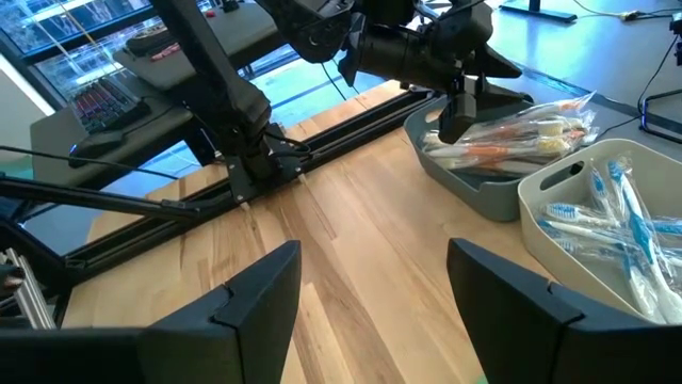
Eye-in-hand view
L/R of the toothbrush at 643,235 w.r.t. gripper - right
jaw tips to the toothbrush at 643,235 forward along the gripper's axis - 167 millimeters
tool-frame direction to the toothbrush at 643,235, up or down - down
